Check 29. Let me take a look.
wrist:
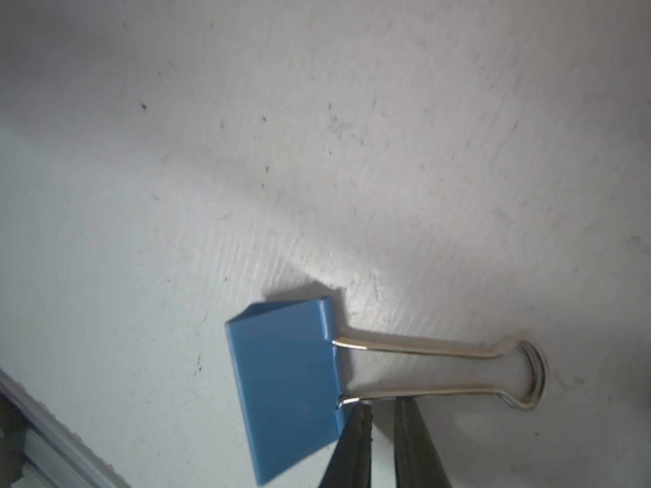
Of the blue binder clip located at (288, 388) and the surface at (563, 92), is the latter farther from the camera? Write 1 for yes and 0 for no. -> 0
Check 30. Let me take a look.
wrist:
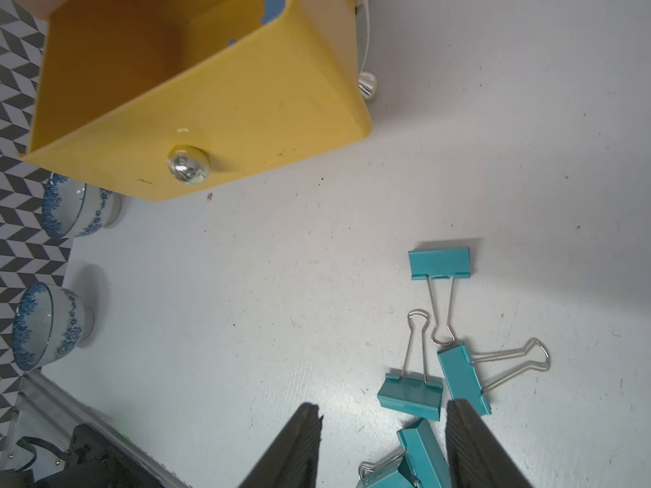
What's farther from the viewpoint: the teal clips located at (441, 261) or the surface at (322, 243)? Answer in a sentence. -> Measured from the camera, the farther of the teal clips located at (441, 261) and the surface at (322, 243) is the surface at (322, 243).
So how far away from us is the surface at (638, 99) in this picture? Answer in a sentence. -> The photo places the surface at (638, 99) at a depth of 17.6 cm.
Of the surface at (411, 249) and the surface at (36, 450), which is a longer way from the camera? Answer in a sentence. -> Given the surface at (411, 249) and the surface at (36, 450), the farther one from the lens is the surface at (36, 450).
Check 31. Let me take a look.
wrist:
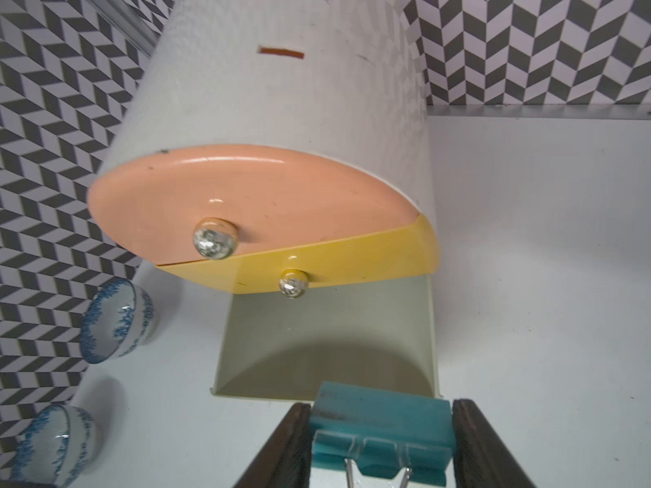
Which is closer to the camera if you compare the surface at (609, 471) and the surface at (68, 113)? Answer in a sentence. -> Of the surface at (609, 471) and the surface at (68, 113), the shallower in depth is the surface at (609, 471).
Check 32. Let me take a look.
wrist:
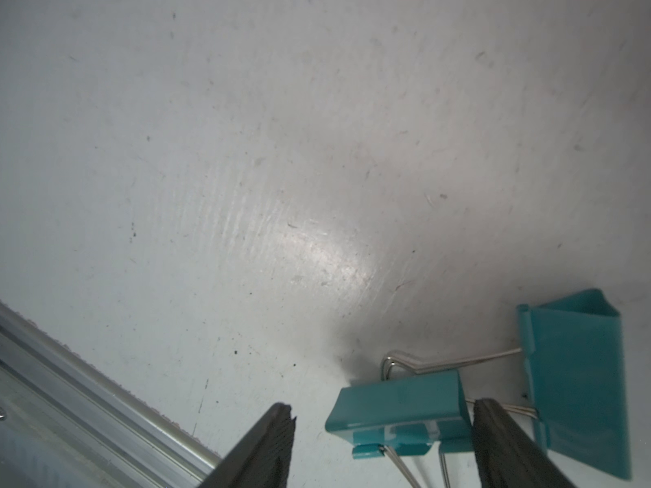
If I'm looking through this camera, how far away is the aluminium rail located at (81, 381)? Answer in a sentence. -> The aluminium rail located at (81, 381) has a depth from the camera of 17.8 cm.
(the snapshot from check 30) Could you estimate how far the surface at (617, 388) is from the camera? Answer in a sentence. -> From where the picture was taken, the surface at (617, 388) is about 15.9 cm away.
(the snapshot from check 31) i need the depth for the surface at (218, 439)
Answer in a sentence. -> By my estimate, the surface at (218, 439) is 34.7 cm from the camera.
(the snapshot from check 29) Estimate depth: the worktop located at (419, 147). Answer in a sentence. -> Seen from the camera, the worktop located at (419, 147) lies at a depth of 7.8 cm.
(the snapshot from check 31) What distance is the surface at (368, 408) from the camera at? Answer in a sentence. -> The camera depth at the surface at (368, 408) is 8.6 cm.
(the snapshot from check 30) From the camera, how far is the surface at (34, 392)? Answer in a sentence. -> The range from the camera to the surface at (34, 392) is 47.7 cm.
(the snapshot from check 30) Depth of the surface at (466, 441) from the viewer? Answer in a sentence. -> The z-distance from the camera to the surface at (466, 441) is 6.6 cm.
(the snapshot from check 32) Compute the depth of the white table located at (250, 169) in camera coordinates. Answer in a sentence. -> The white table located at (250, 169) sits 10.9 cm from the camera.
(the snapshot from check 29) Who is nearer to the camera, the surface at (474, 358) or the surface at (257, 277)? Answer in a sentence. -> Of the two, the surface at (474, 358) and the surface at (257, 277), the one nearest the camera is the surface at (474, 358).
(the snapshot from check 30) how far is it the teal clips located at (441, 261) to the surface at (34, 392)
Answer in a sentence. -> The 3D distance between the teal clips located at (441, 261) and the surface at (34, 392) comes to 64.0 cm.
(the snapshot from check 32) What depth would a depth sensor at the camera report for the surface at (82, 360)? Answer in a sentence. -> The surface at (82, 360) sits 17.4 cm from the camera.
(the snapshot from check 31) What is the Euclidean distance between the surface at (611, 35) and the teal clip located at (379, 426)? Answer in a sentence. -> Going straight from the surface at (611, 35) to the teal clip located at (379, 426) covers 39.6 cm.
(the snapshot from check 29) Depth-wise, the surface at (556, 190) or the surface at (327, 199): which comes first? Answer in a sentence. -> Between the surface at (327, 199) and the surface at (556, 190), the nearer to the camera turns out to be the surface at (556, 190).
